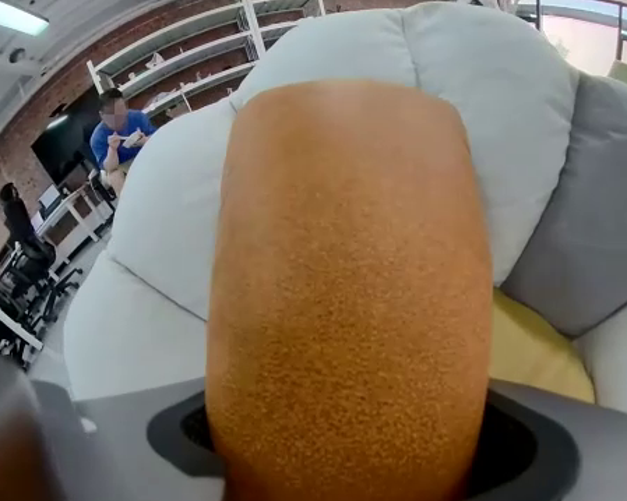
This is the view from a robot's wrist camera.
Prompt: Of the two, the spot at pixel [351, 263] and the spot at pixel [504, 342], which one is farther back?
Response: Probably the spot at pixel [504, 342].

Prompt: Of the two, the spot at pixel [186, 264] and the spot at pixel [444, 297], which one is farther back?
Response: Probably the spot at pixel [186, 264].

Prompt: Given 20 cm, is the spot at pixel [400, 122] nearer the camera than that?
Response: Yes.

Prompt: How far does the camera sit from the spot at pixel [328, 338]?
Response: Maybe 11.2 cm.

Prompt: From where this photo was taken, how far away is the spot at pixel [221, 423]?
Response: I'd estimate 12.1 cm.

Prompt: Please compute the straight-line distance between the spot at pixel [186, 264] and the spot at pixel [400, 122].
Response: I get 23.3 cm.

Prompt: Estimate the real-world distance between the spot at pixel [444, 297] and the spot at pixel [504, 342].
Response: It comes to 18.7 cm.

